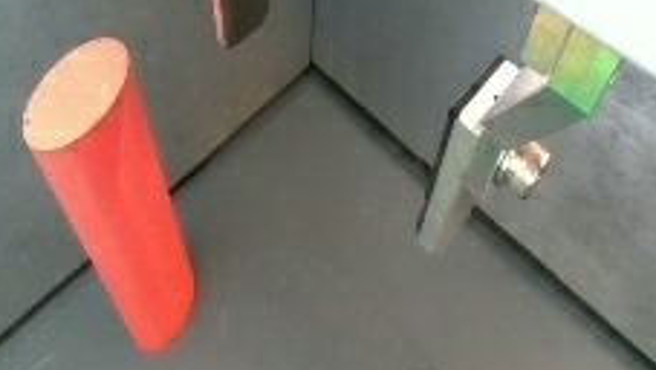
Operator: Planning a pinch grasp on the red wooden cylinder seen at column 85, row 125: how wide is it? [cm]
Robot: 5.0 cm
